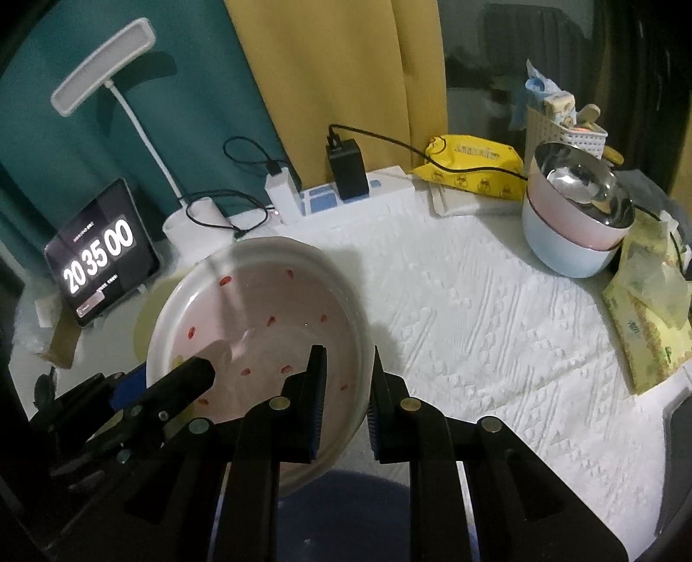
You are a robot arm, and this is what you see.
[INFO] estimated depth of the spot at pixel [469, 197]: 284 millimeters
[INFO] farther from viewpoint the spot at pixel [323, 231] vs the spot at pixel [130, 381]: the spot at pixel [323, 231]
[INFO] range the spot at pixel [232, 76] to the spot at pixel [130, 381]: 354 millimeters
